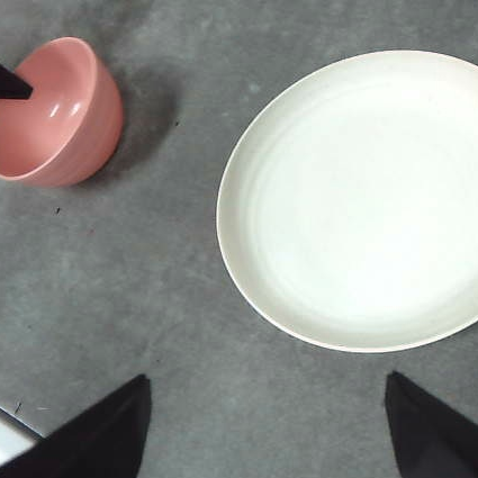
Q: Assuming grippers parked at each side edge of the image and the closer one picks things up, will the left gripper pick up the white plate near (386, 199)?
A: no
Q: If the hand sits mid-frame, which side of it, right or left, has more room to spare because of the bowl near (51, 140)?
A: right
